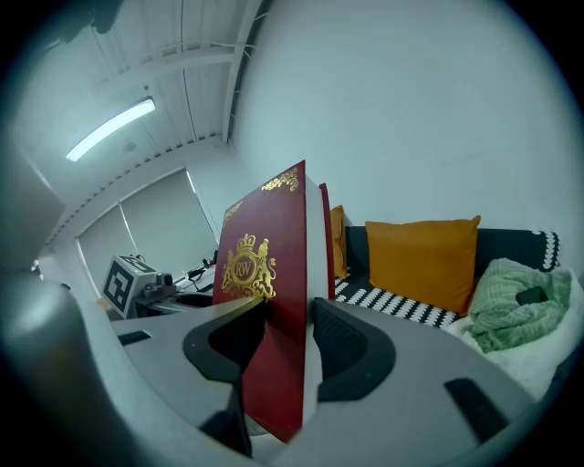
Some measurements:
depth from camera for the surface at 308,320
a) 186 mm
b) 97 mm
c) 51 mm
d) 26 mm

b) 97 mm

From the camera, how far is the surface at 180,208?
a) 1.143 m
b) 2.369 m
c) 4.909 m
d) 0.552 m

b) 2.369 m

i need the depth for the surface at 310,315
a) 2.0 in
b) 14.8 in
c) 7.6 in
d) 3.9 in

d) 3.9 in

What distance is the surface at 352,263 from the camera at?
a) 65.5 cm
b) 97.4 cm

b) 97.4 cm

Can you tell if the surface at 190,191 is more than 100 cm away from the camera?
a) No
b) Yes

b) Yes

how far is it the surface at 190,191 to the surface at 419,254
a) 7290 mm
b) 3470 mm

b) 3470 mm

